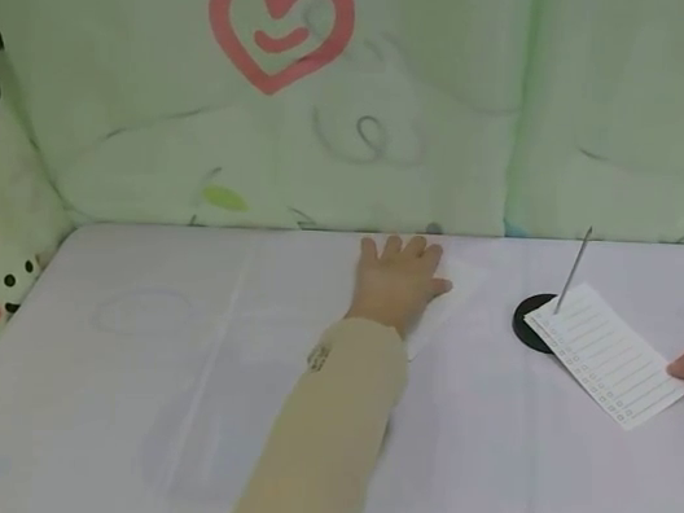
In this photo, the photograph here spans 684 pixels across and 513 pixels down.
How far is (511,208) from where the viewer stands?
2.026ft

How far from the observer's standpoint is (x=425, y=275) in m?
0.576

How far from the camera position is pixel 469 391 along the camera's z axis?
0.509 metres

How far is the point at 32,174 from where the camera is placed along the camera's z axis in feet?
2.075

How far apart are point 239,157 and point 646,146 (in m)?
0.378

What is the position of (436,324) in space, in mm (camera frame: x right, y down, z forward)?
(86, 68, 563)

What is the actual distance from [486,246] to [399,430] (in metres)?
0.244

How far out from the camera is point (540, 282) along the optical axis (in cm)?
59.0

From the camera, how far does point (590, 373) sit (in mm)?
507

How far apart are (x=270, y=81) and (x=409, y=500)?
0.400 m

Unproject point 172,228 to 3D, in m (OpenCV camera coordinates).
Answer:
(-0.177, -0.033, 0.703)

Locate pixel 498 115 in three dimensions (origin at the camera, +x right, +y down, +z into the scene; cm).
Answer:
(13.9, -13.9, 55.3)

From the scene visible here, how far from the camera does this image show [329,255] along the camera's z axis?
65.5 centimetres

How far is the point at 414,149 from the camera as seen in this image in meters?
0.601

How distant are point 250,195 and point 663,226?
1.375ft

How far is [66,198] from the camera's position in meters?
0.679
